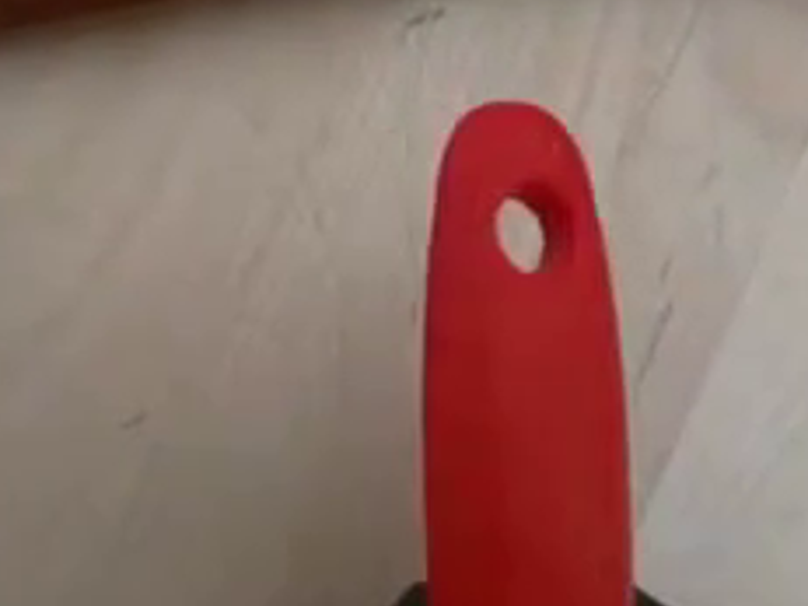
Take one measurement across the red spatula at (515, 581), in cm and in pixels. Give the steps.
True size ≈ 1.6 cm
Opposite edges: (432, 584), (631, 579)
Size in the image = √((631 - 432)² + (584 - 579)²) = 199 px
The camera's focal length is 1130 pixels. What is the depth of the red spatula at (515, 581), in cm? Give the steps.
Depth = focal length · true size / size in the image = 1130 · 1.6 / 199 = 9.1 cm
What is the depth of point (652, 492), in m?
0.116
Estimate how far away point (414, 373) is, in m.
0.116
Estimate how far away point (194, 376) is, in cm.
11.4
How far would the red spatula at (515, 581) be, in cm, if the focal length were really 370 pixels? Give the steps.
Depth = focal length · true size / size in the image = 370 · 1.6 / 199 = 3.0 cm
